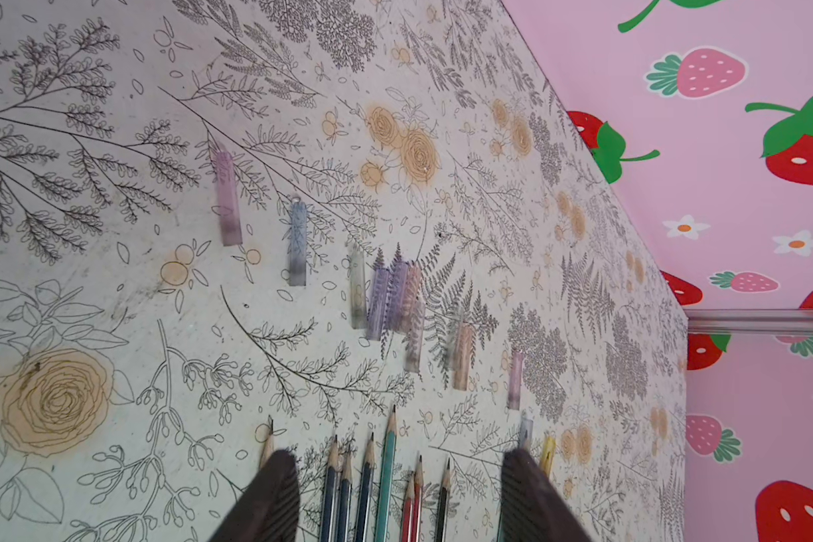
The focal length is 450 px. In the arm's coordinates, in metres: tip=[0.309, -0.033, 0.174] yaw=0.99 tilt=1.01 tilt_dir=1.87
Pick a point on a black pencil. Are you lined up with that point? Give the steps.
Black pencil: at (330, 475)
Spot straight below the gripper: (157, 393)
Gap right in the picture ≈ 0.099 m
Gap up in the picture ≈ -0.050 m
Picture right, in the arm's axes = (cos(yaw), sin(yaw)) = (cos(0.99), sin(0.99)) = (0.549, 0.836)
Picture up, in the arm's axes = (-sin(yaw), cos(yaw)) = (-0.836, 0.549)
Move = gap right × picture right + gap up × picture up = 0.099 × (0.549, 0.836) + (-0.050) × (-0.836, 0.549) = (0.096, 0.055) m
New position = tip + move = (0.309, -0.033) + (0.096, 0.055) = (0.405, 0.022) m
Distance to move = √(0.096² + 0.055²) = 0.111 m
Lined up (within 0.02 m)? 0.111 ≥ 0.02, so no
